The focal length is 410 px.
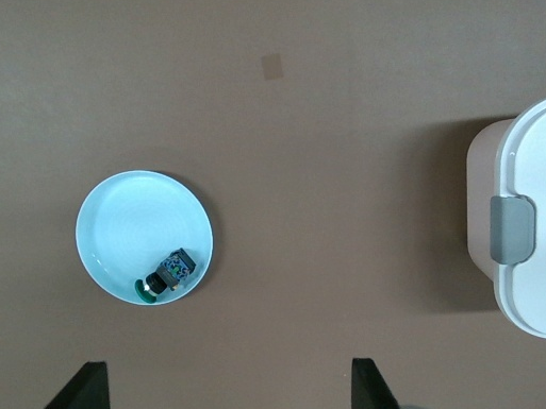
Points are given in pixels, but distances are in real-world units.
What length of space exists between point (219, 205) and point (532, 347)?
46.9 centimetres

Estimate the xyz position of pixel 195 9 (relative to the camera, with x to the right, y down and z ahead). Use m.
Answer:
(-0.096, -0.242, 0.508)

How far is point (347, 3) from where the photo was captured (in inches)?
19.74

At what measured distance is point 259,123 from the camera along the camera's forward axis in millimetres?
529

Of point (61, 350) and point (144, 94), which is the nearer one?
point (144, 94)

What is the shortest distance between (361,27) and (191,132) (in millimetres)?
247

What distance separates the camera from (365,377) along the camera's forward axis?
0.132 metres

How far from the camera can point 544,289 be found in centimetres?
38.9

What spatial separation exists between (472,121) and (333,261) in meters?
0.248

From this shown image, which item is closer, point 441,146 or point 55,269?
point 441,146

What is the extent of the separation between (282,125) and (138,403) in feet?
1.507

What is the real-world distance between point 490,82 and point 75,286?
0.613 metres

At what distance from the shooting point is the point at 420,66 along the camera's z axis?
1.676ft

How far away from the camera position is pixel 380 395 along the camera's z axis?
12.1 cm

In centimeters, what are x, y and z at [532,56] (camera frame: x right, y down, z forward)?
(31.1, -17.7, 50.5)

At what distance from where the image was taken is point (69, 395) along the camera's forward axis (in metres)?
0.121

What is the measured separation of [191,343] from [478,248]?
0.399 m

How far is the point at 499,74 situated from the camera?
0.509m

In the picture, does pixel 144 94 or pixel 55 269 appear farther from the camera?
pixel 55 269

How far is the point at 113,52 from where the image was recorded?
520mm

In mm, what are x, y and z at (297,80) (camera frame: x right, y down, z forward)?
(30, -155, 518)
